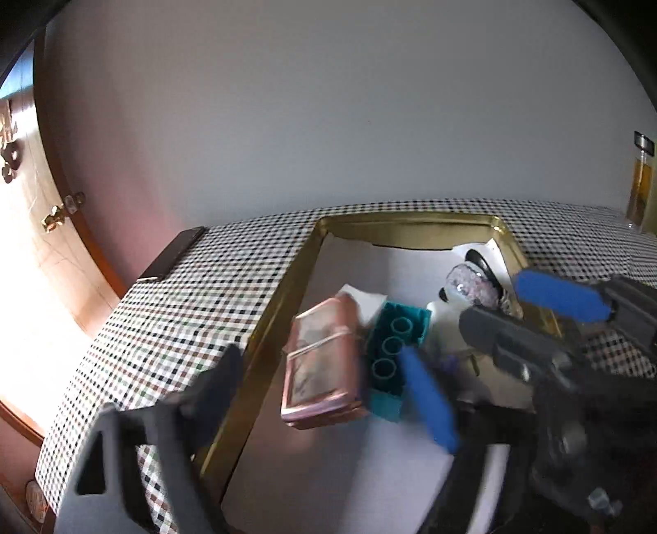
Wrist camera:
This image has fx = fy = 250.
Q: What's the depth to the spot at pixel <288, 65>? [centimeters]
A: 27.4 centimeters
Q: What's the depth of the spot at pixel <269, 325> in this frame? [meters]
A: 0.172 meters
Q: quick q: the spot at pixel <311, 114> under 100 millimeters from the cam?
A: No
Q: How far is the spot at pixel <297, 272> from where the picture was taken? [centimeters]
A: 21.5 centimeters
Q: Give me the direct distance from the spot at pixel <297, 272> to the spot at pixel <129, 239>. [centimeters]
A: 66.6 centimeters
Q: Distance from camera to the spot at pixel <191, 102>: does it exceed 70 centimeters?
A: No
